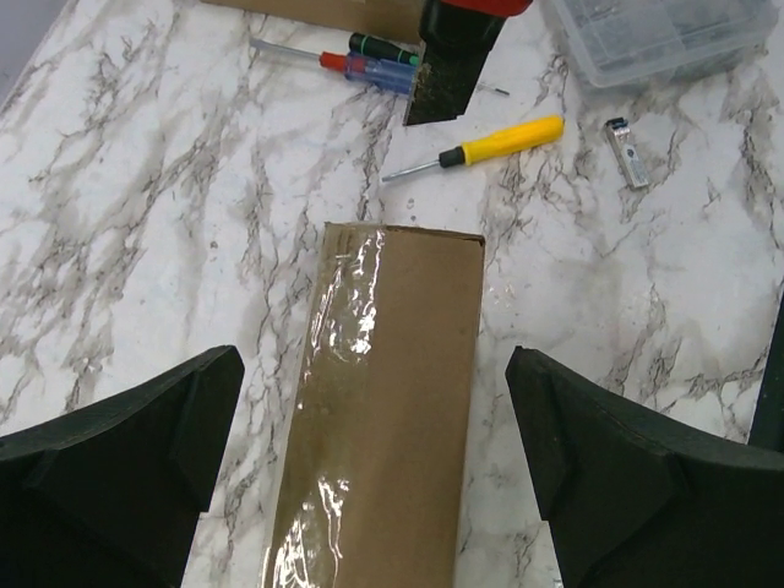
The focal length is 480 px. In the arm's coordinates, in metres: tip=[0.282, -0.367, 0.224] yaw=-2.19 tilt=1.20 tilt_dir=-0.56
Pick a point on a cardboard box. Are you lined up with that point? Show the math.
Cardboard box: at (390, 18)
Spot straight below the gripper: (429, 417)
Offset right in the image ≈ -0.022 m
Offset up in the image ≈ 0.327 m
Image right, in the arm's axes = (cos(yaw), sin(yaw)) = (cos(-2.19), sin(-2.19)) = (-0.580, -0.814)
Image up, in the arm's axes = (-sin(yaw), cos(yaw)) = (0.814, -0.580)
Move = offset right × image right + offset up × image up = -0.022 × (-0.580, -0.814) + 0.327 × (0.814, -0.580) = (0.279, -0.172) m
Goal = tip + move = (0.282, -0.367) + (0.279, -0.172) = (0.561, -0.539) m
Distance to move = √(0.279² + (-0.172)²) = 0.328 m
Lined up (within 0.02 m)? 0.328 ≥ 0.02, so no
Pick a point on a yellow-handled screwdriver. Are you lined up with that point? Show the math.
Yellow-handled screwdriver: at (521, 137)
Spot straight below the gripper: (429, 417)
Offset right in the image ≈ 0.079 m
Offset up in the image ≈ 0.210 m
Image right, in the arm's axes = (cos(yaw), sin(yaw)) = (cos(-2.19), sin(-2.19)) = (-0.580, -0.814)
Image up, in the arm's axes = (-sin(yaw), cos(yaw)) = (0.814, -0.580)
Move = offset right × image right + offset up × image up = 0.079 × (-0.580, -0.814) + 0.210 × (0.814, -0.580) = (0.125, -0.186) m
Goal = tip + move = (0.282, -0.367) + (0.125, -0.186) = (0.407, -0.553) m
Distance to move = √(0.125² + (-0.186)²) = 0.224 m
Lined up (within 0.02 m)? 0.224 ≥ 0.02, so no
